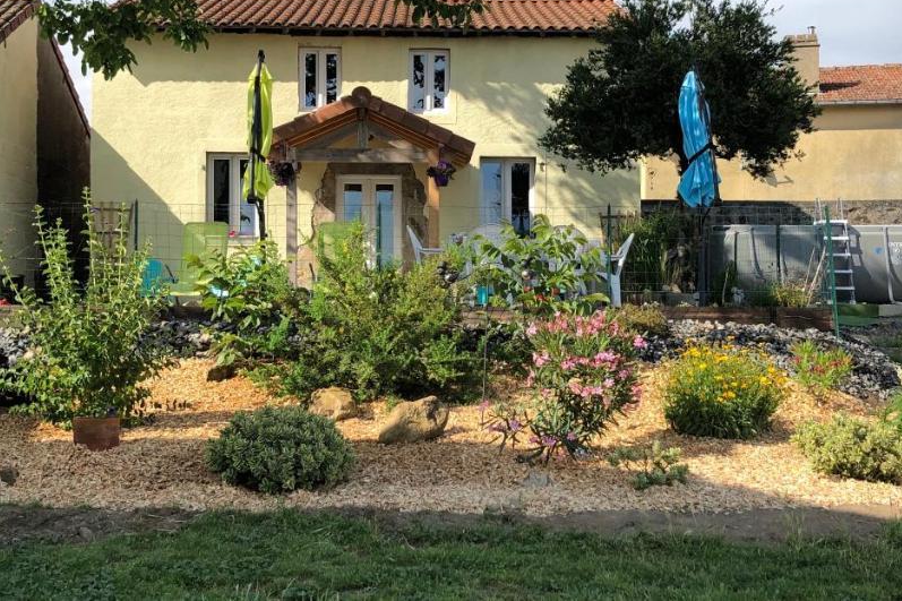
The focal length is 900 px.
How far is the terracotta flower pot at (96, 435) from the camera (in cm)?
653.5
